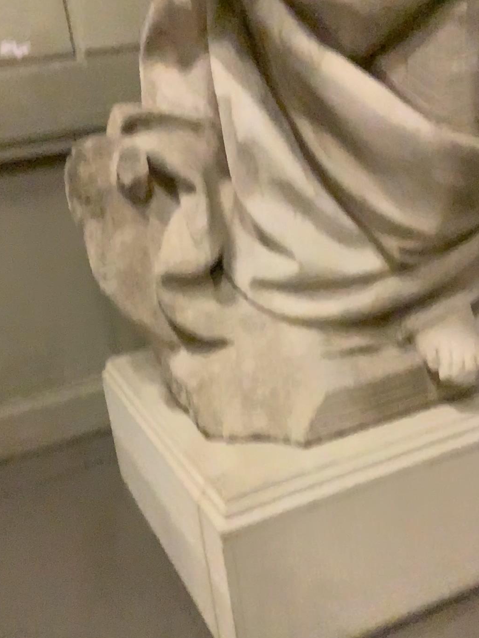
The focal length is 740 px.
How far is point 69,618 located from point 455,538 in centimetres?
111

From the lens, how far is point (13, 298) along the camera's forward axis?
3.02 metres

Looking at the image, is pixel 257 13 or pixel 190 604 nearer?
pixel 257 13

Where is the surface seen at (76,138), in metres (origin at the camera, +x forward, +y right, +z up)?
(3.10, -0.68, 0.75)

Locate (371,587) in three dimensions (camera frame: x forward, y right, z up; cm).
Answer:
(183, 33, -67)

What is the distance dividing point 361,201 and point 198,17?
70 centimetres

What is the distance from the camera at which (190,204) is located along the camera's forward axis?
1995mm

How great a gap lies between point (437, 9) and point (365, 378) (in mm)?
881

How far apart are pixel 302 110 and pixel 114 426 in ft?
4.38

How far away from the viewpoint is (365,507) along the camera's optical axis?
1.80 metres

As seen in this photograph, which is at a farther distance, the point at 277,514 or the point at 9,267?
the point at 9,267

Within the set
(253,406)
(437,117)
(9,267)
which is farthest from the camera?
(9,267)

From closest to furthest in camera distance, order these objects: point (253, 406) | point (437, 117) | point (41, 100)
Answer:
point (437, 117)
point (253, 406)
point (41, 100)

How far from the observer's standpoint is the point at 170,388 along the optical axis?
6.85ft

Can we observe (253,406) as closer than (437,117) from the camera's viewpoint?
No

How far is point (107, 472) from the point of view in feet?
9.11

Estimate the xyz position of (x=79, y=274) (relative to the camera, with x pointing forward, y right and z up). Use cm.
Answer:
(311, -67, 19)

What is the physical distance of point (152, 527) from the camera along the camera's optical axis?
2.37 meters

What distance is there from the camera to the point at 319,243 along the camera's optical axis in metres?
1.87

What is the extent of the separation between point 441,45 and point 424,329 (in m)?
0.72

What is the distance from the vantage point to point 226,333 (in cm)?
197

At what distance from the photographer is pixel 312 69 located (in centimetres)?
165

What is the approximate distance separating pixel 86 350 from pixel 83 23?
1.40 m
